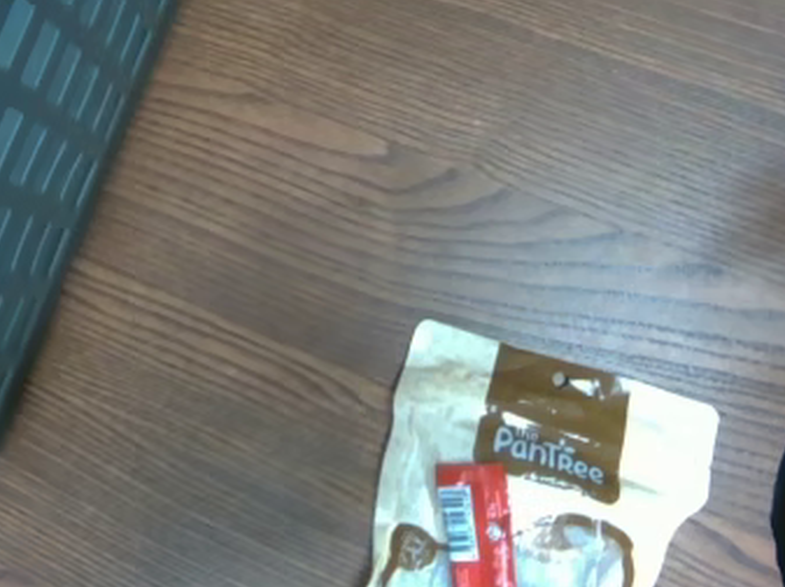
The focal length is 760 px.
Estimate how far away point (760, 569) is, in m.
0.366
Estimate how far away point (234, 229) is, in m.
0.417
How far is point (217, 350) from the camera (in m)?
0.406
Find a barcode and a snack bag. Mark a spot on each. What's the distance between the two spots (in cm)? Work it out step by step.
Barcode: pixel (455, 494), depth ≈ 35.9 cm
Snack bag: pixel (562, 448), depth ≈ 36.6 cm
Difference in the image plane ≈ 5.6 cm
Depth difference = 36.6 - 35.9 = 0.7 cm
Distance = √(difference in the image plane² + depth difference²) = √(5.6² + 0.7²) = 5.6 cm
